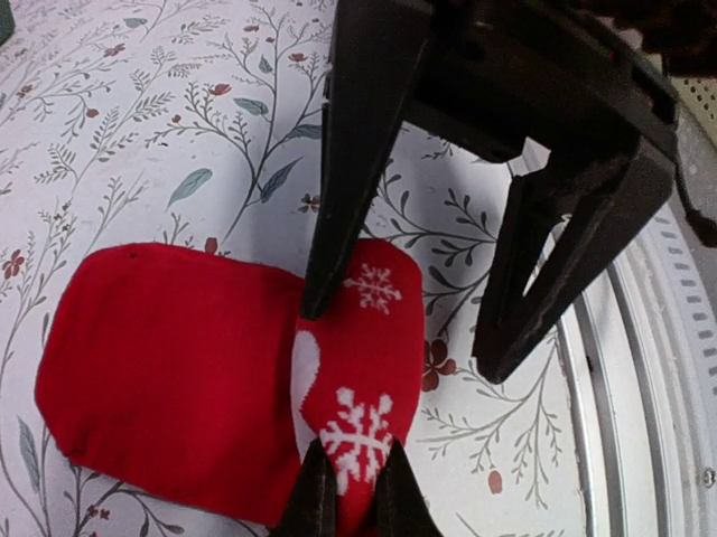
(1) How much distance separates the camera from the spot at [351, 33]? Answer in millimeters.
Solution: 66 mm
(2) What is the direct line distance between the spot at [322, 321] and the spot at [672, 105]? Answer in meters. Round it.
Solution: 0.12 m
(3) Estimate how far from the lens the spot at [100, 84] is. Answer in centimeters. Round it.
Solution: 19 cm
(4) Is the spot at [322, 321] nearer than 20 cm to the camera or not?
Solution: Yes
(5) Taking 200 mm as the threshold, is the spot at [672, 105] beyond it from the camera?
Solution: No
